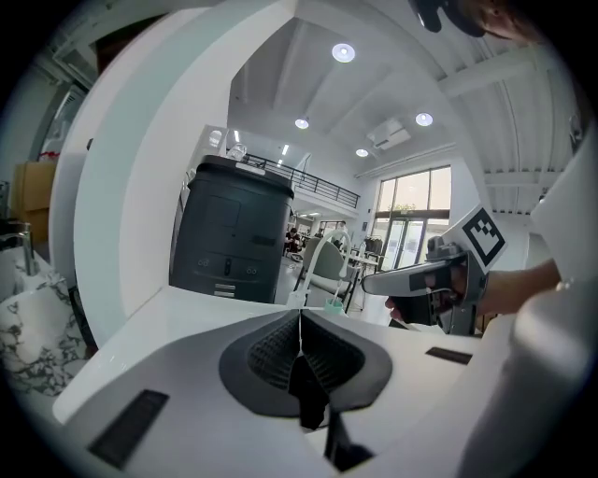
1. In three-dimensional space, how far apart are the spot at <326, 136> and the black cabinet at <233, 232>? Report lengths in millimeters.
Around 6346 mm.
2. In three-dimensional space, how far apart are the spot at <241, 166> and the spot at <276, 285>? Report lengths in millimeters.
Around 627 mm.
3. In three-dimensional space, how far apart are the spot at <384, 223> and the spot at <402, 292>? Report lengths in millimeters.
Around 6468 mm.
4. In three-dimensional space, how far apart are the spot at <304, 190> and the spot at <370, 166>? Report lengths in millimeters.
Around 3230 mm.
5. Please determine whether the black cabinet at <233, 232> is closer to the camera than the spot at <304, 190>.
Yes.
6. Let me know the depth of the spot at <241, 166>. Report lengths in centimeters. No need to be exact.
Around 52 cm.
